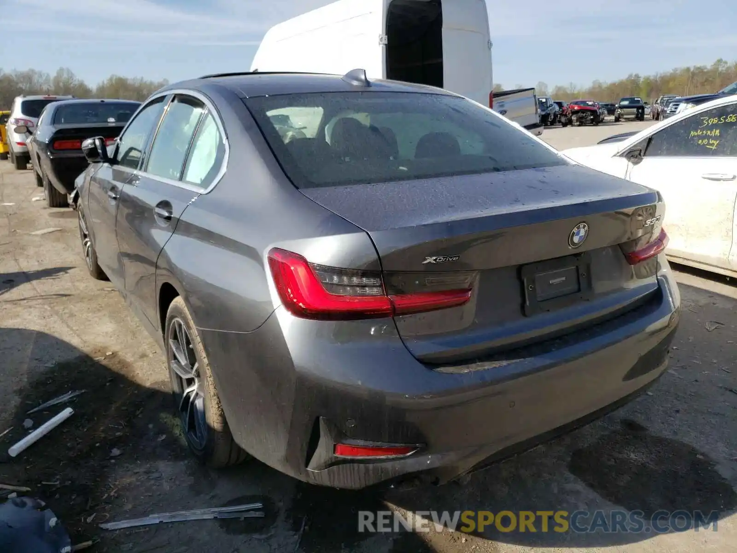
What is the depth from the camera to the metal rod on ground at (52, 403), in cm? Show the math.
Edges: (28, 414), (84, 389)
True span parallel to the image plane ≈ 34.8 cm
Span in the image = √((84 - 28)² + (414 - 389)²) = 61 px
Focal length ≈ 580 px
Depth = focal length · true span / span in the image = 580 · 34.8 / 61 = 330.9 cm
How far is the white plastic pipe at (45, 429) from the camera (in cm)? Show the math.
Edges: (8, 455), (72, 408)
True span parallel to the image plane ≈ 40.2 cm
Span in the image = √((72 - 8)² + (455 - 408)²) = 79 px
Depth = focal length · true span / span in the image = 580 · 40.2 / 79 = 295.1 cm
